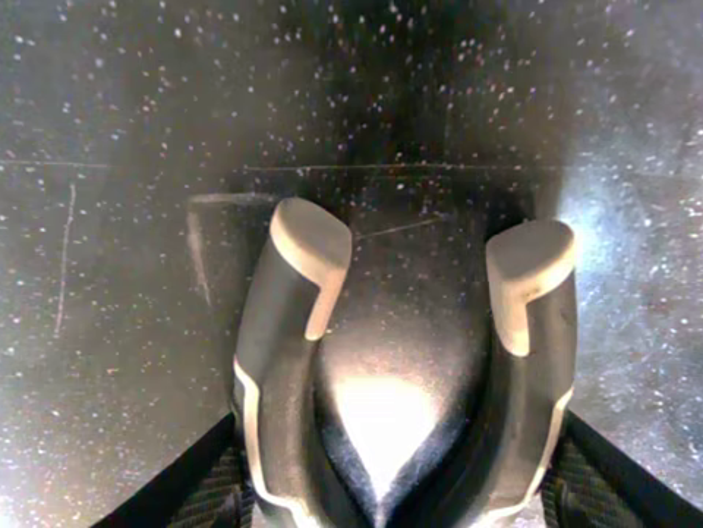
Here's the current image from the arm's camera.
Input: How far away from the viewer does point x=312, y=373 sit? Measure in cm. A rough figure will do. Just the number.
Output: 8
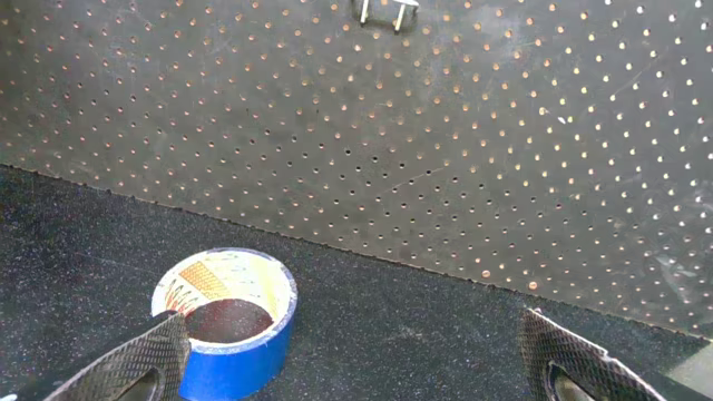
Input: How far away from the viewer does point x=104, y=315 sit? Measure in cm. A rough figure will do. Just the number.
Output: 26
